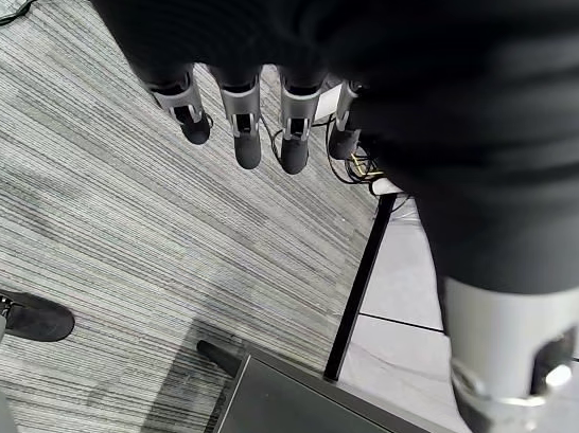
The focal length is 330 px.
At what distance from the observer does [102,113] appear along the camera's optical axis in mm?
633

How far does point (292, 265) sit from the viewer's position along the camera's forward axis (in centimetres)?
91.5

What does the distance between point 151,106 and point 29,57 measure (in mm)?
204

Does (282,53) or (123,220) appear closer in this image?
(282,53)

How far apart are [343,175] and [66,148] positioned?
71.1 centimetres

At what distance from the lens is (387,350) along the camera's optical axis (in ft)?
2.769

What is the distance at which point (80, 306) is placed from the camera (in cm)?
60.6

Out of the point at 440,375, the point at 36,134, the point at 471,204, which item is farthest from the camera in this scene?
the point at 440,375

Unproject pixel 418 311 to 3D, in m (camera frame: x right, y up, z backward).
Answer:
(0.324, -0.242, -0.842)

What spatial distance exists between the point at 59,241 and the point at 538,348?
0.692m

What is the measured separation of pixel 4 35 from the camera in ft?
1.808

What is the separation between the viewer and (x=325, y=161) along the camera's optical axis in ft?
3.219

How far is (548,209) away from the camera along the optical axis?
0.061 meters

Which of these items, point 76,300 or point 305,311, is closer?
point 76,300

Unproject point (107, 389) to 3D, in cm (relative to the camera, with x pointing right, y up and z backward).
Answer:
(-35.3, -33.6, -63.1)

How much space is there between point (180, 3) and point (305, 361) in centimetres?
100.3

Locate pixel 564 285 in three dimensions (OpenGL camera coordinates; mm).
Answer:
(58, -15, -72)

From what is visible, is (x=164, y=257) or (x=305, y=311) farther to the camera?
(x=305, y=311)

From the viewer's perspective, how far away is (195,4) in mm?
62

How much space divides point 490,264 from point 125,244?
690 millimetres

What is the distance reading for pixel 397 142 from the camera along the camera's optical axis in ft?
0.214

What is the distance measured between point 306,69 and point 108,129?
26.14 inches

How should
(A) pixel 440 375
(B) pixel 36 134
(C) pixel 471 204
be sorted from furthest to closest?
(A) pixel 440 375 → (B) pixel 36 134 → (C) pixel 471 204
